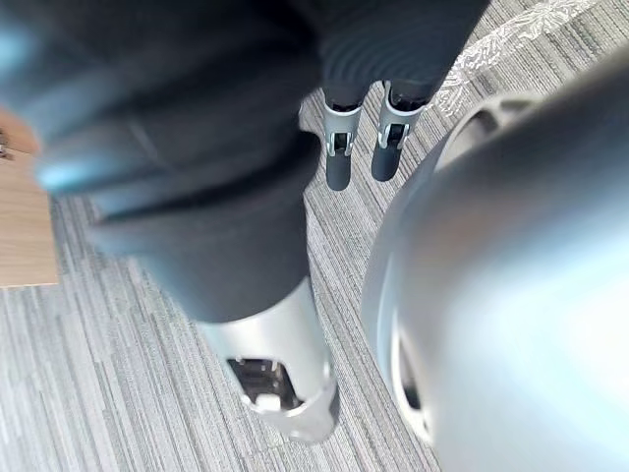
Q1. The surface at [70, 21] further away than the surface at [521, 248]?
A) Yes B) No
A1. B)

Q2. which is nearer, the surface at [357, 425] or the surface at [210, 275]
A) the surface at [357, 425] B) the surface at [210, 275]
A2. B)

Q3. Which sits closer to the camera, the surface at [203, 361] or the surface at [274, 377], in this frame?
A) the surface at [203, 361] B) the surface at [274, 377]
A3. B)

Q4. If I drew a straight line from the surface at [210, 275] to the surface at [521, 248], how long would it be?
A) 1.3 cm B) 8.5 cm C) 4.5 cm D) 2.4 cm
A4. B)

